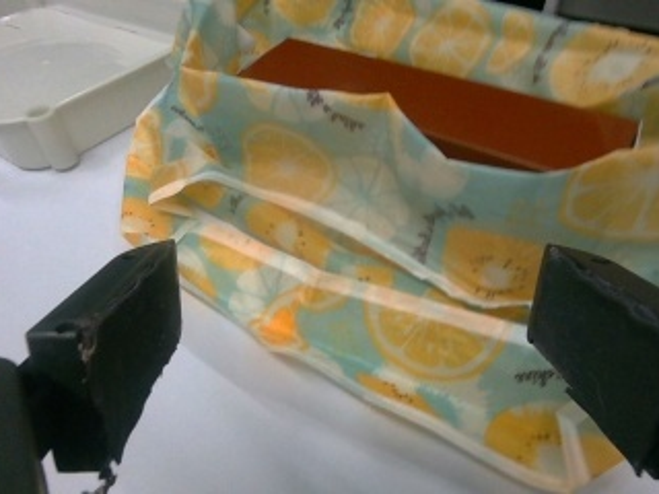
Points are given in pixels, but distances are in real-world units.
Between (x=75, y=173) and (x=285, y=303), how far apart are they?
0.577 ft

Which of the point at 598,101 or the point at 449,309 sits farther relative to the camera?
the point at 598,101

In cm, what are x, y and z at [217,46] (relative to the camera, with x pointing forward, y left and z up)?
(22.9, 5.8, 10.4)

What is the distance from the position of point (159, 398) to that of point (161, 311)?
101 mm

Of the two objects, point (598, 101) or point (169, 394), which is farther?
point (598, 101)

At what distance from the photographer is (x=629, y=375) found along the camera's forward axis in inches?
2.81

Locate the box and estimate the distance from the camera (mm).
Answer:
(462, 110), 203 mm

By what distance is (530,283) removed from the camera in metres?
0.160

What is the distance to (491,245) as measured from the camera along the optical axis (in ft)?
0.513

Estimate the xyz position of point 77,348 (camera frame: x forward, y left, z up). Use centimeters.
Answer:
(6.1, 3.6, -1.4)

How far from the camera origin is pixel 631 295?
0.074m

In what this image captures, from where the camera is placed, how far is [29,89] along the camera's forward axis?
0.348m

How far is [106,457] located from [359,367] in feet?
0.372

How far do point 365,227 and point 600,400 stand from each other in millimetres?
127

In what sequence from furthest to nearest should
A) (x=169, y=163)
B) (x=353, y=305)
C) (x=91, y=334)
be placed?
1. (x=169, y=163)
2. (x=353, y=305)
3. (x=91, y=334)

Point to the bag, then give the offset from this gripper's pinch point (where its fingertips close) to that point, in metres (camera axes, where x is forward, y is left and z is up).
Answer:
(408, 237), offset (0.078, -0.029, 0.010)

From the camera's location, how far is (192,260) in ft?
0.676

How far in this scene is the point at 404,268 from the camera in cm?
18.4

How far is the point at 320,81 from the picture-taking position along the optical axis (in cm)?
22.6
